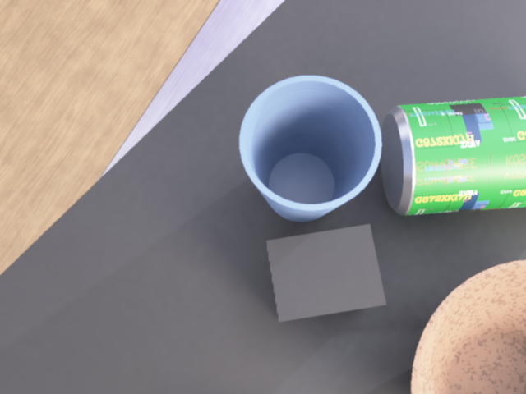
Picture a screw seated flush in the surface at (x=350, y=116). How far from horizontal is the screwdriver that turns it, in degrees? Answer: 7
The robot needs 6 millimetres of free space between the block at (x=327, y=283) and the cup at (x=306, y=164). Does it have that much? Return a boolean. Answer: true
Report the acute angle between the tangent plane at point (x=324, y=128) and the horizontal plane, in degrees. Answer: 83
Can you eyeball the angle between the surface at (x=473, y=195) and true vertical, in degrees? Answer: 32
